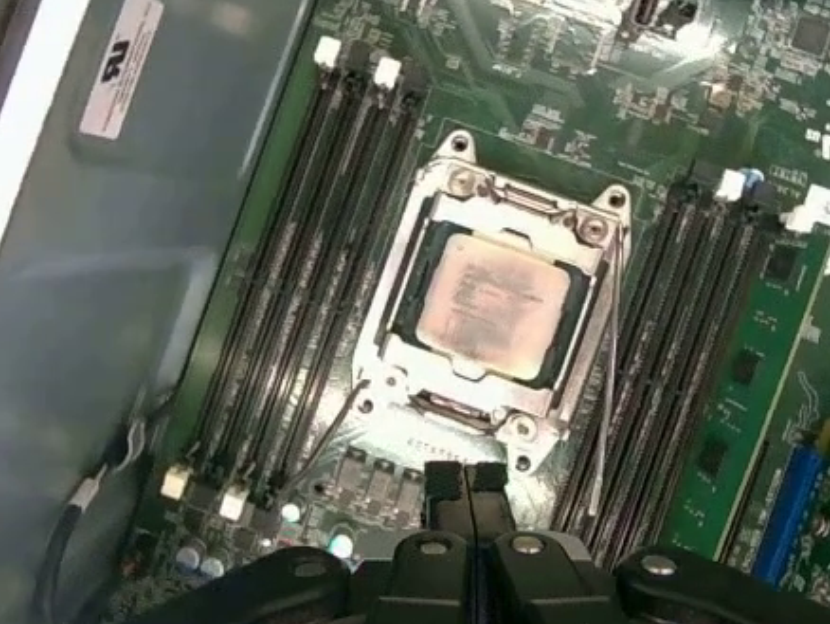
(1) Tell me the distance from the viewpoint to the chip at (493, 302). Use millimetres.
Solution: 244
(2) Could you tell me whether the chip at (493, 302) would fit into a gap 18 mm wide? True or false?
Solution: false
